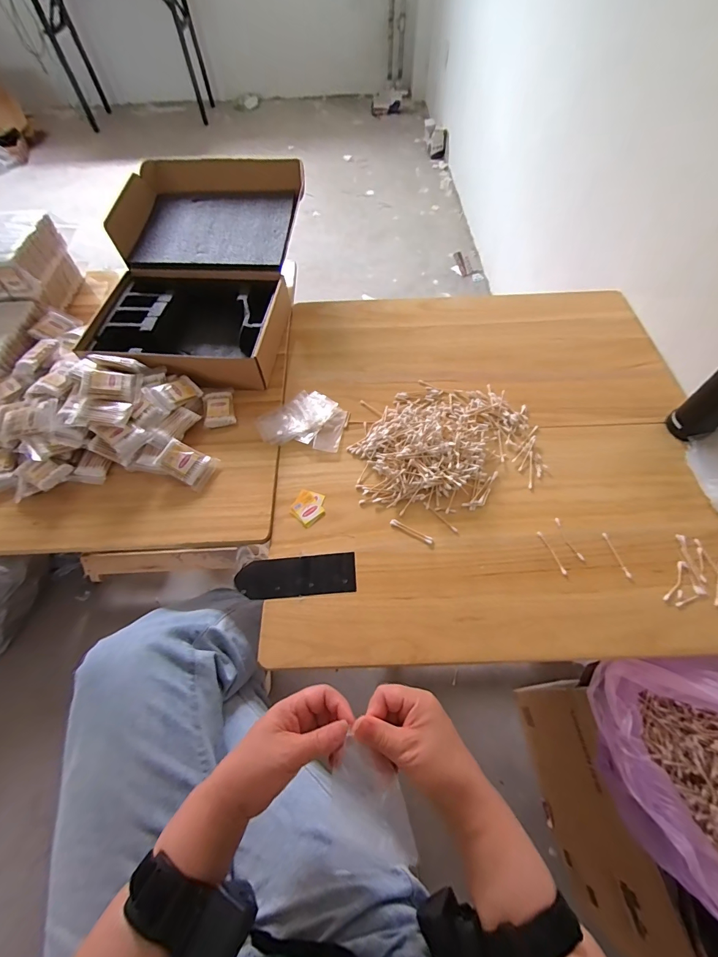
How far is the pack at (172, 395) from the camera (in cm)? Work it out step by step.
Endpoints: (143, 393), (202, 391)
Physical size ≈ 10.9 cm
Size in pixels = √((202 − 143)² + (393 − 391)²) = 59 px
Focal length ≈ 380 px
Distance from the camera = focal length × physical size ÷ size in pixels = 380 × 10.9 ÷ 59 = 70.2 cm
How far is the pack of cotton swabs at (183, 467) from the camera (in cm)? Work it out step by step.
Endpoints: (161, 451), (212, 476)
Physical size ≈ 9.8 cm
Size in pixels = √((212 − 161)² + (476 − 451)²) = 57 px
Distance from the camera = focal length × physical size ÷ size in pixels = 380 × 9.8 ÷ 57 = 65.3 cm
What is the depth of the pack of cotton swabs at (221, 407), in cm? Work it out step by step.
Endpoints: (219, 391), (219, 428)
Physical size ≈ 7.1 cm
Size in pixels = 428 − 391 = 37 px
Distance from the camera = focal length × physical size ÷ size in pixels = 380 × 7.1 ÷ 37 = 72.9 cm
